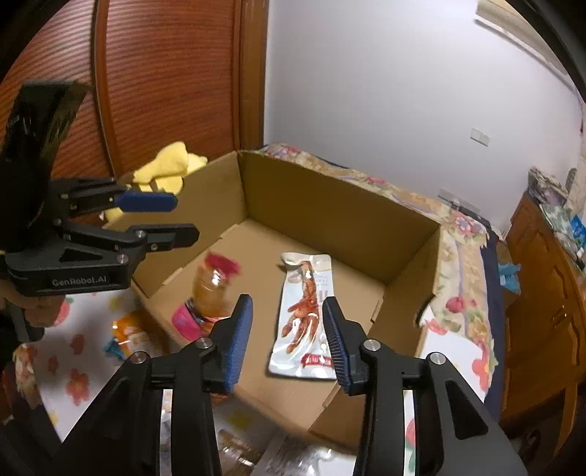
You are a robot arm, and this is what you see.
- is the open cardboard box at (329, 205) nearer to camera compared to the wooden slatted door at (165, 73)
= yes
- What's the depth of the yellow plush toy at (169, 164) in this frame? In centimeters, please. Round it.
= 60
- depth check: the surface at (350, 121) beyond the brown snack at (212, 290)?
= yes
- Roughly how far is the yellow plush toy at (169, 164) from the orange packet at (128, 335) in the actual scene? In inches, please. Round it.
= 22
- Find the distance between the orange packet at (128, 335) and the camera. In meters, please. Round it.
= 0.20
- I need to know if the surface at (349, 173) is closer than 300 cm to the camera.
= yes
